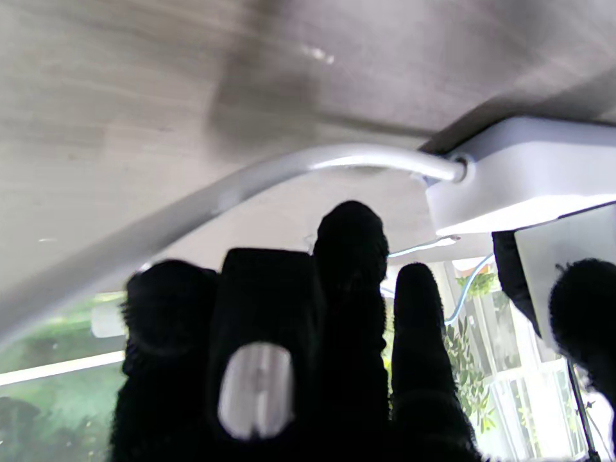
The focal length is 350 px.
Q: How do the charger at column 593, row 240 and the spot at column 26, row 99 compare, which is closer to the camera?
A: the spot at column 26, row 99
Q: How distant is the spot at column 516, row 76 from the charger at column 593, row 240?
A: 89 mm
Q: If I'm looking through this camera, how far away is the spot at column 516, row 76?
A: 89 mm
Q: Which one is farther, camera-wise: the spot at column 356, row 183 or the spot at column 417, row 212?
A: the spot at column 417, row 212
